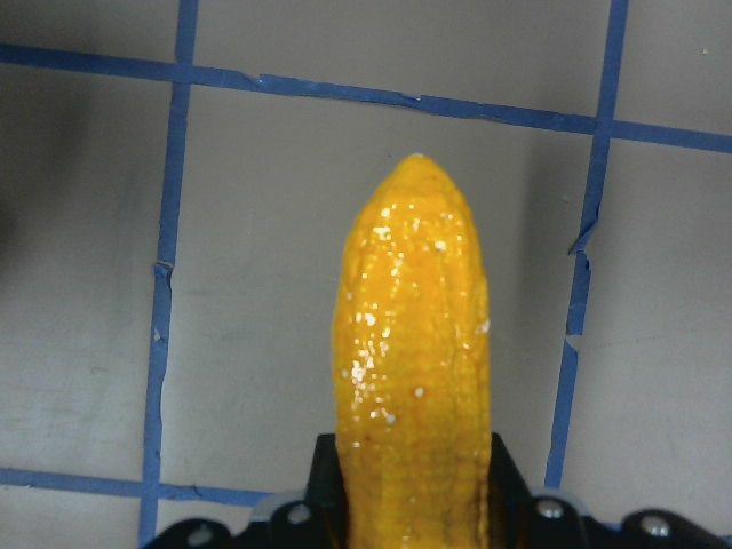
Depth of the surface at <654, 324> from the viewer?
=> 12.2 inches.
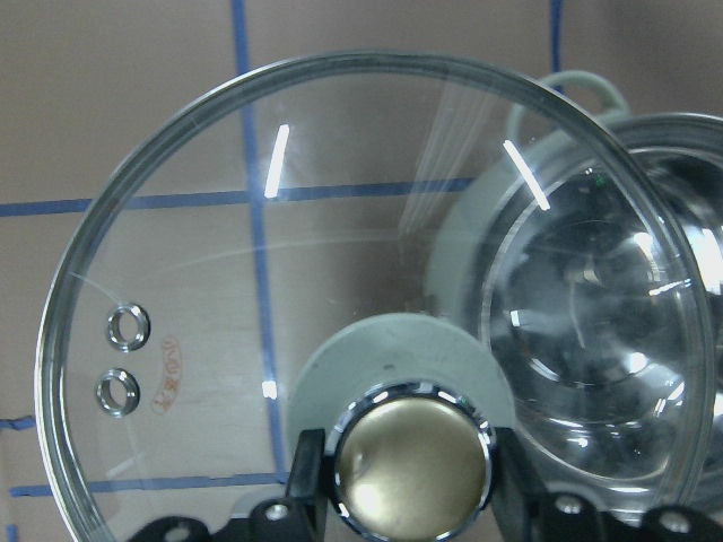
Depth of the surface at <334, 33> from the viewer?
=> 15.6 inches.
